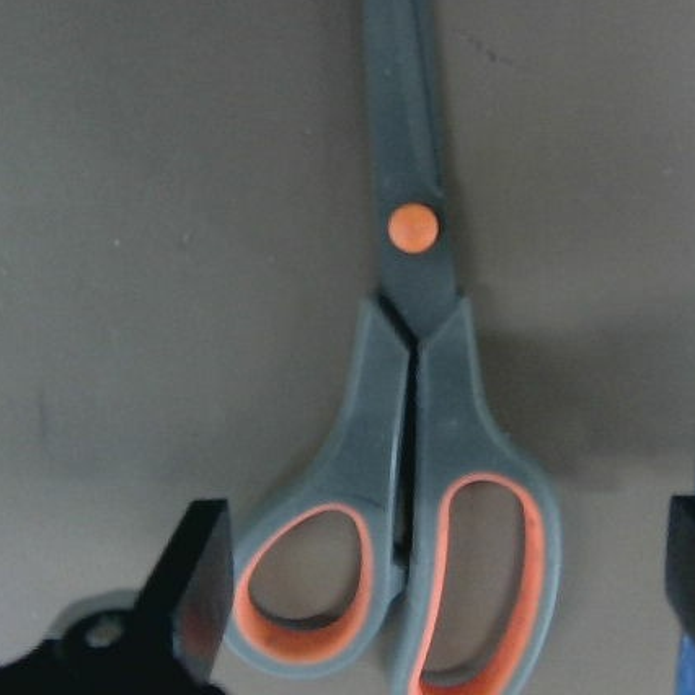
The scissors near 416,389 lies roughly 0.040 metres from the fingertips.
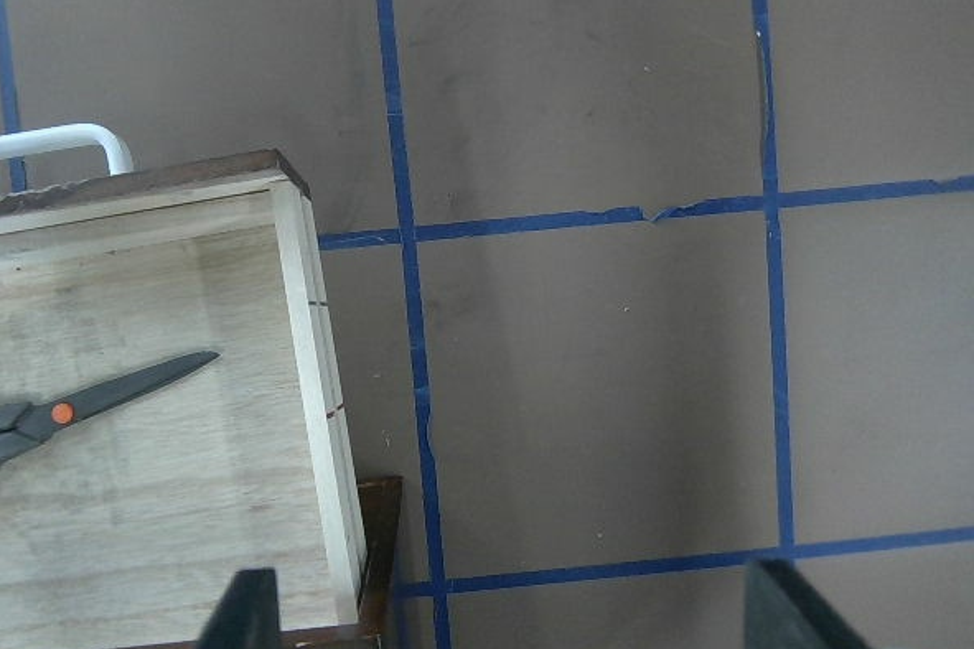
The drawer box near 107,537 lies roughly 0.298 metres from the fingertips.
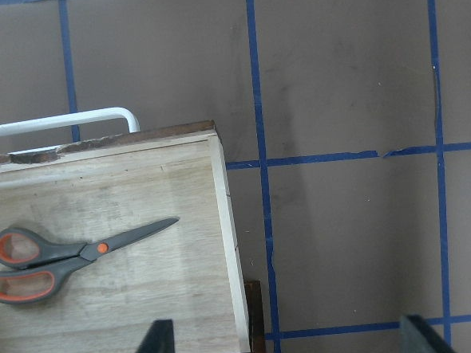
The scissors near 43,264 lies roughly 0.318 metres from the fingertips.
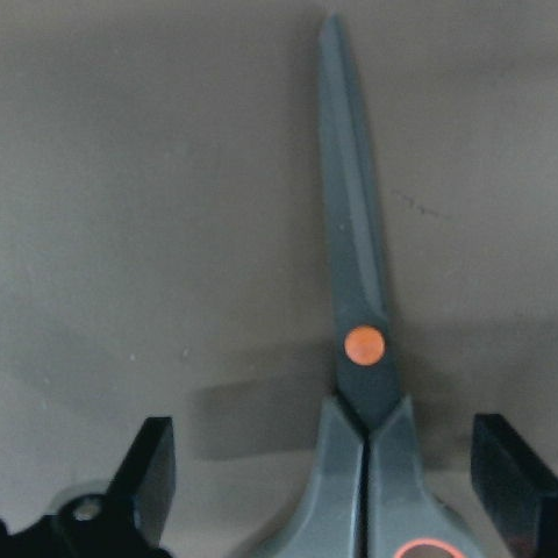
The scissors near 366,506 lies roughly 0.019 metres from the fingertips.
